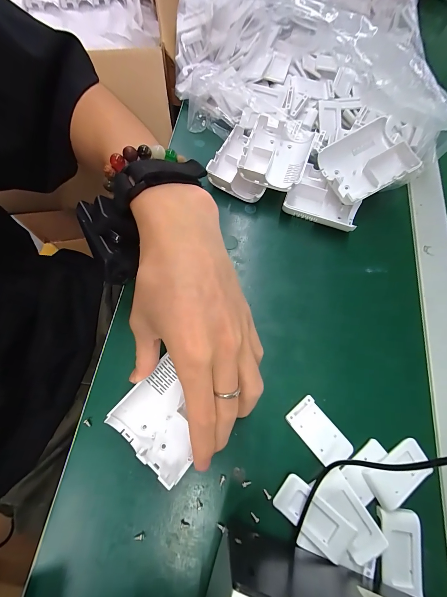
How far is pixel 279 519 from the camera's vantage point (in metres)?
0.20

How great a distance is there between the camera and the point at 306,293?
27.2 cm

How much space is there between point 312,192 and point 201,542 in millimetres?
335

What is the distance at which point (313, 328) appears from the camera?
0.849ft

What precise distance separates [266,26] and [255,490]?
549mm

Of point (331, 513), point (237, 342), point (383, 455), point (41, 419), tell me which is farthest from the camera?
point (41, 419)

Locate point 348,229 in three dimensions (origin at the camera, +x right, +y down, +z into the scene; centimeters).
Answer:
(13.3, -7.3, 28.1)

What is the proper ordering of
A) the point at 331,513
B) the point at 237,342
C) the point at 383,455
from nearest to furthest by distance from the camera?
the point at 237,342 → the point at 331,513 → the point at 383,455

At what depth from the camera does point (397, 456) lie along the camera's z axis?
21.6 centimetres

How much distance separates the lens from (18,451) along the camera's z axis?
29.2 cm

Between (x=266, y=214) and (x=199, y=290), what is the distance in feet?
0.59

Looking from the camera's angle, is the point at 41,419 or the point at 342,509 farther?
the point at 41,419

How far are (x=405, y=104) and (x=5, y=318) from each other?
0.47 meters

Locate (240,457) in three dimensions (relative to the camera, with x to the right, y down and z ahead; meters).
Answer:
(0.014, 0.128, 0.214)

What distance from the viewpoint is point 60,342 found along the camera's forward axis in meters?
0.33

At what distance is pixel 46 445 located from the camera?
318 mm

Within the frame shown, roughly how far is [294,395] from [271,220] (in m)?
0.18

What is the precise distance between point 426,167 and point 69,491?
47.9 centimetres

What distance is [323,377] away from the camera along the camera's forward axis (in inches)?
9.43

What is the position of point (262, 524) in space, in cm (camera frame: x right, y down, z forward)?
(2.9, 16.8, 19.7)

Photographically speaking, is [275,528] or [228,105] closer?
[275,528]

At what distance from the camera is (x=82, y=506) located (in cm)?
19.9

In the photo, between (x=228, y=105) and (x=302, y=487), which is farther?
(x=228, y=105)
